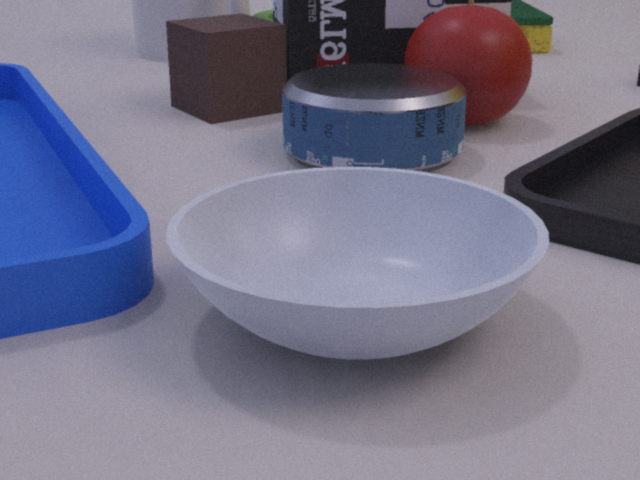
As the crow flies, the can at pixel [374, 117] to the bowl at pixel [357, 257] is 10.1 cm.
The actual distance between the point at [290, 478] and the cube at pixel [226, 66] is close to 31.4 cm.
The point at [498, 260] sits 28.3 cm from the camera.
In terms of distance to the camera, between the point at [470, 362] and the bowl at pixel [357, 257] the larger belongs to the bowl at pixel [357, 257].
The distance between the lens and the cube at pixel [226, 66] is 48.6 cm.
